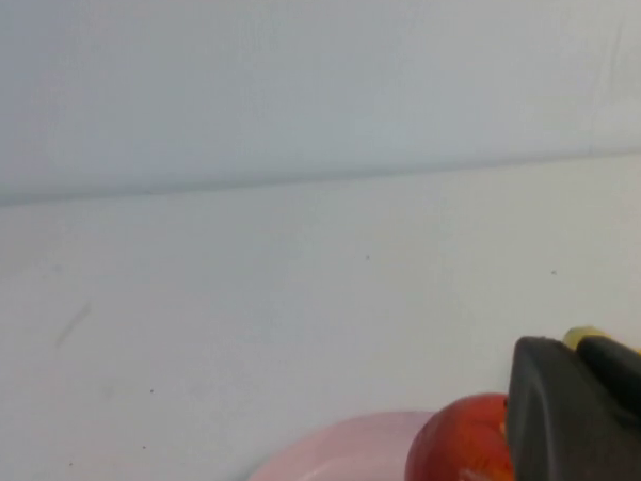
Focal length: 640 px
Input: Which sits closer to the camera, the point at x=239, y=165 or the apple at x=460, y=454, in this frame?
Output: the apple at x=460, y=454
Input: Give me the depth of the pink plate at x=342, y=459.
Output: around 33.9 centimeters
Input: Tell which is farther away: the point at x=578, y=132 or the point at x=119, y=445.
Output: the point at x=578, y=132
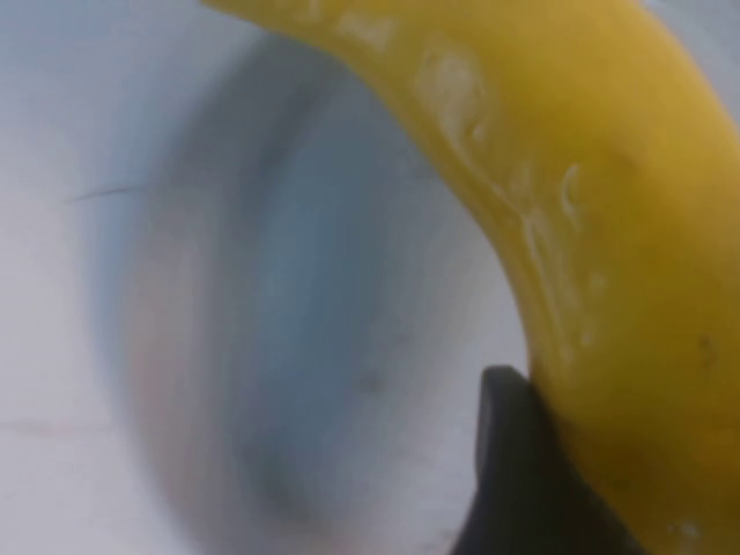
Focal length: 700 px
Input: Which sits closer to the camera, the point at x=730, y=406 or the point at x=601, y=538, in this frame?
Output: the point at x=601, y=538
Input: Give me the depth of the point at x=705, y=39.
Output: around 17.5 centimeters
